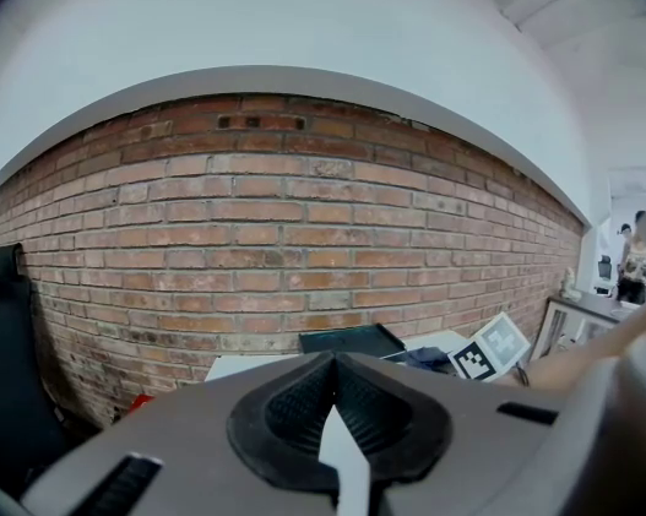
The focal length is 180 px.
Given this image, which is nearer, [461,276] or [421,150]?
[421,150]

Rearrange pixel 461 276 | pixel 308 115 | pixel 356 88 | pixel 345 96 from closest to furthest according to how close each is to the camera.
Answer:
pixel 356 88
pixel 345 96
pixel 308 115
pixel 461 276

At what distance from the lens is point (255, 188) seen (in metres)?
0.430

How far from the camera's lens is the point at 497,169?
1.801 ft

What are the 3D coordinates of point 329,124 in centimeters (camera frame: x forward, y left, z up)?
(43.4, -1.3, 35.8)

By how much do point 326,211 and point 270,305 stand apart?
0.288m

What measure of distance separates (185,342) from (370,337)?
0.536 metres

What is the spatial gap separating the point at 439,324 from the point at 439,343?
8.2cm

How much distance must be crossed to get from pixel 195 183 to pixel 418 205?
62.0 centimetres

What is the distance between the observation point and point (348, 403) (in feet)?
0.281

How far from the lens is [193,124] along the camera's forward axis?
37.5 centimetres

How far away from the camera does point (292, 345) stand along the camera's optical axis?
0.498 m

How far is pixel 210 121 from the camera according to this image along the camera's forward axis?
38.3 cm

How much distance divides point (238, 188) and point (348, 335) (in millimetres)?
483

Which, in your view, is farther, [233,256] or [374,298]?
[374,298]

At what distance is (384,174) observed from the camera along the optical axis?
0.477 m

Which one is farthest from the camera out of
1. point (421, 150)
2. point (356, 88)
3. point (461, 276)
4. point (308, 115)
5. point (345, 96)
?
point (461, 276)

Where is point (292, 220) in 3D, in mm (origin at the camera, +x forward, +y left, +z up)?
(452, 76, 95)

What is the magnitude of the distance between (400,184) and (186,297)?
67.0 centimetres

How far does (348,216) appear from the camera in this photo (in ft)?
1.564

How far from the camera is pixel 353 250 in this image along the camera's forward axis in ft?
1.611

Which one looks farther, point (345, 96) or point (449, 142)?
point (449, 142)

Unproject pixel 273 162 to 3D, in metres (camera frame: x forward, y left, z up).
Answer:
(0.428, 0.124, 0.239)
